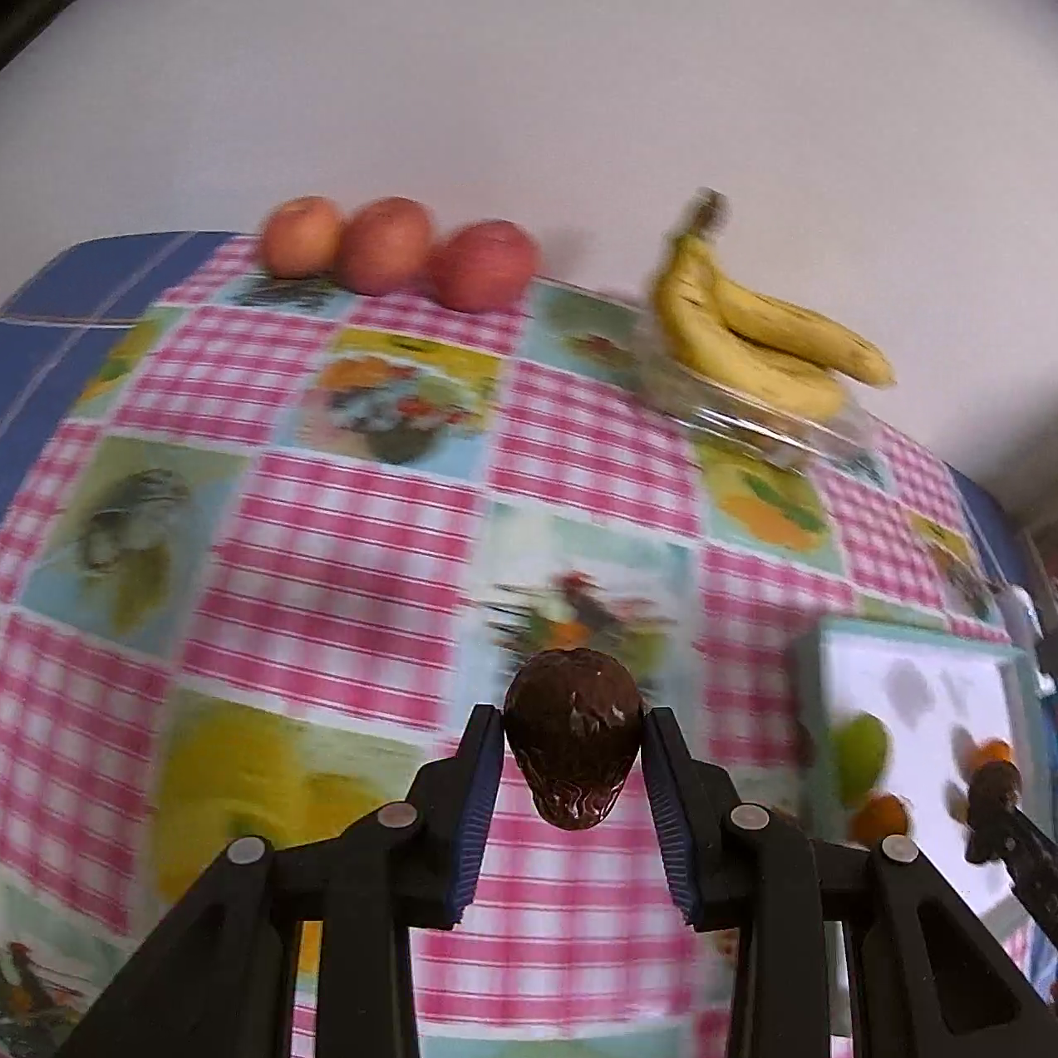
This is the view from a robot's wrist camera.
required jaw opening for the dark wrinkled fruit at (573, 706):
3 cm
